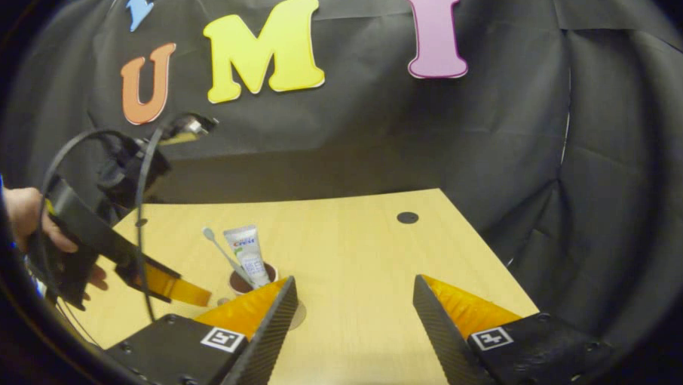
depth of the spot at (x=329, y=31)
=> 47.3 centimeters
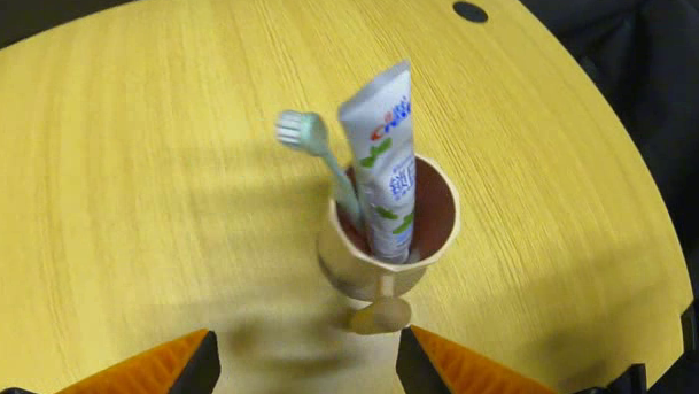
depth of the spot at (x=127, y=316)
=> 22.1 centimeters
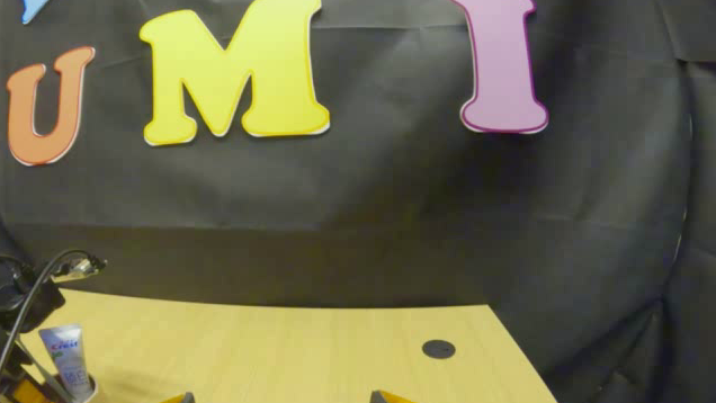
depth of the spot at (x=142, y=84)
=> 55.7 centimeters
